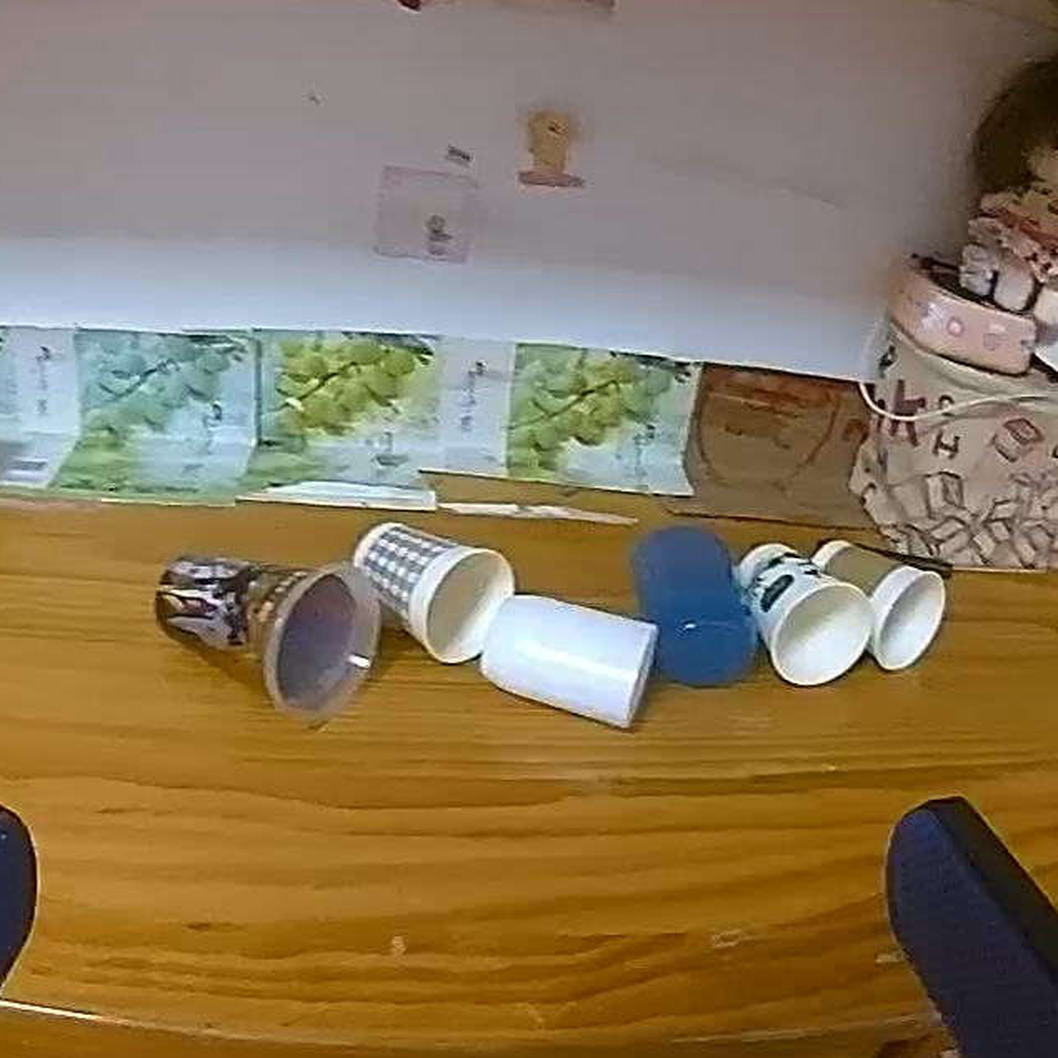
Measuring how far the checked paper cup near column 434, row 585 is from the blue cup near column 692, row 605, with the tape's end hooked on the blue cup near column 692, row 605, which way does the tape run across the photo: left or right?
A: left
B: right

A

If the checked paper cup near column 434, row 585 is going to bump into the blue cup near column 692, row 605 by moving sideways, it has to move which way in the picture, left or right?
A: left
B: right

B

